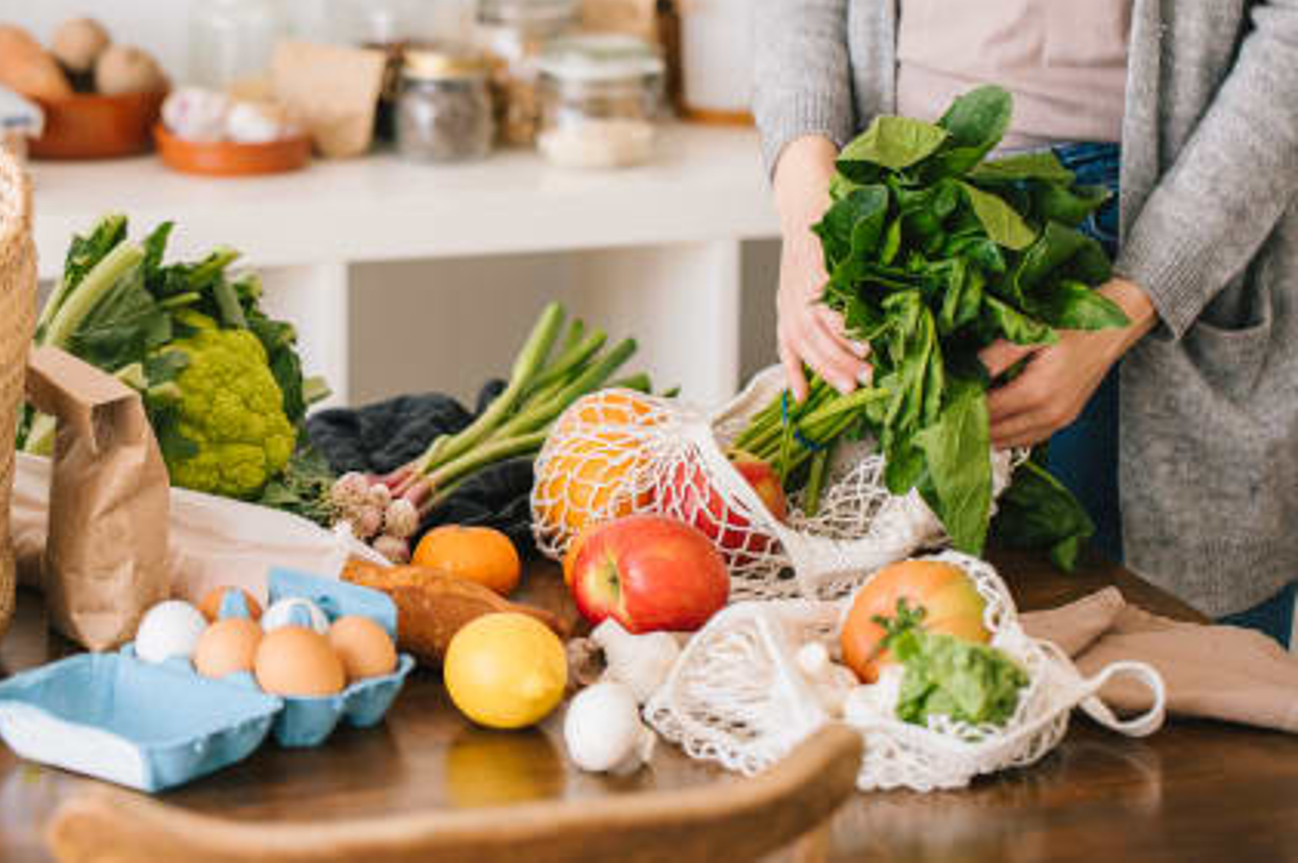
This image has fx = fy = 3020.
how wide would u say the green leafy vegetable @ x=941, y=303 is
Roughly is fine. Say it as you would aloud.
Twenty centimetres
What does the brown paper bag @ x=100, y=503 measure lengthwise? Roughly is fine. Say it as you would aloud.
Eighteen centimetres
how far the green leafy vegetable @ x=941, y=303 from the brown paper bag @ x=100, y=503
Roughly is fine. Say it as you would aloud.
Fifty-eight centimetres
